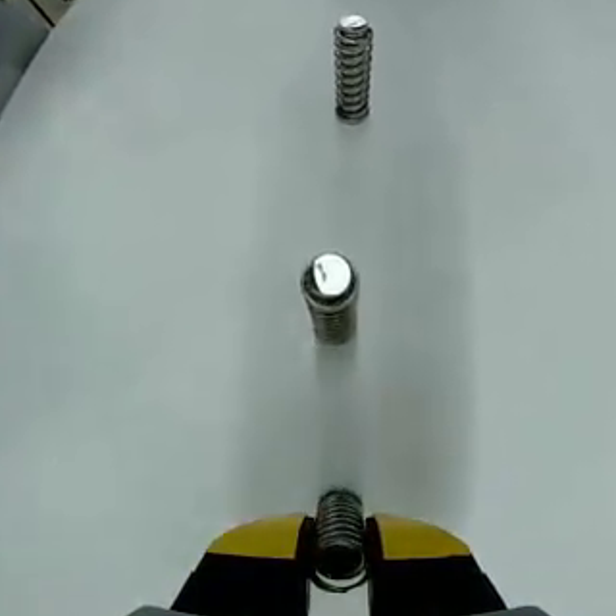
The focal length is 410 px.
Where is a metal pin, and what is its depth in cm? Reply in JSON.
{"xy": [330, 283], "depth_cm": 10.3}
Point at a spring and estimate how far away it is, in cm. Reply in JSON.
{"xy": [351, 35], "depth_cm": 12.5}
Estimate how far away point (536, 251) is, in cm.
16.4
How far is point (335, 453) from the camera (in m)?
0.151
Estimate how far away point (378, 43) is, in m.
0.190
